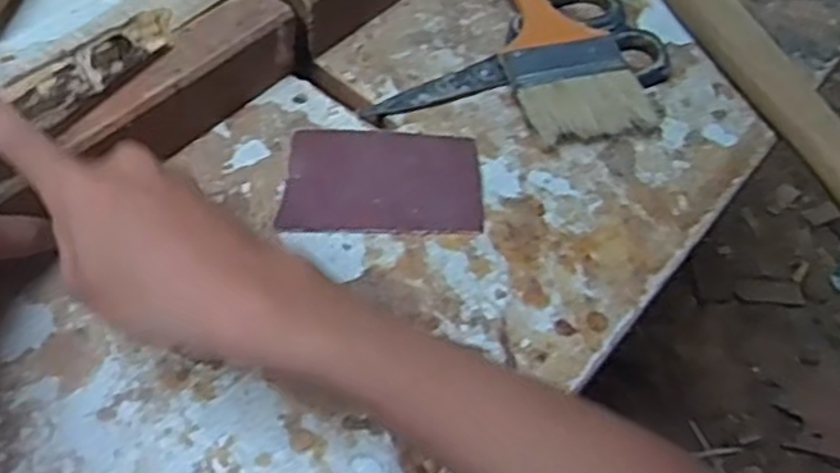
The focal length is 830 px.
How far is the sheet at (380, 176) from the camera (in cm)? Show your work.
Endpoints: (284, 182), (481, 181)
Actual span: about 10.5 cm
Apparent span = sqrt((481 - 284)^2 + (182 - 181)^2) = 197 px
Distance = focal length * actual span / apparent span = 830 * 10.5 / 197 = 44.2 cm
